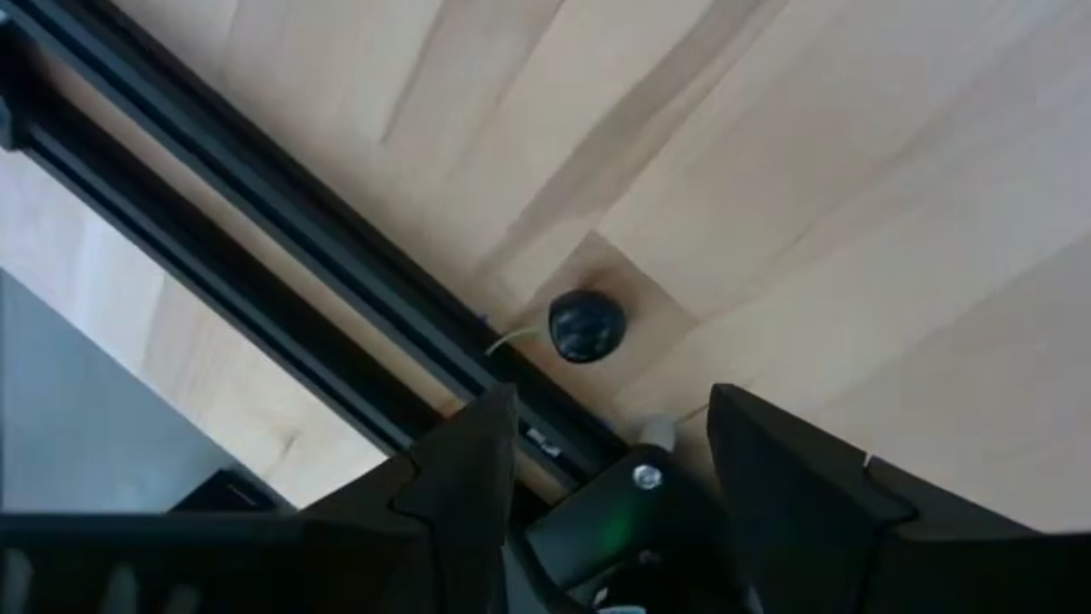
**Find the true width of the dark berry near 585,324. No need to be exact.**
0.02 m.

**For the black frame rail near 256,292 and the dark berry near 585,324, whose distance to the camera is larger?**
The black frame rail.

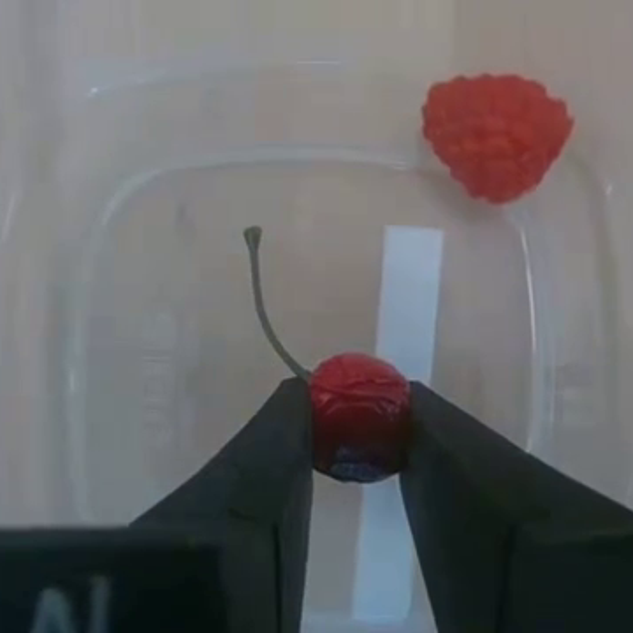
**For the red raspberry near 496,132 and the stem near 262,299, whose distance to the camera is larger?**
The stem.

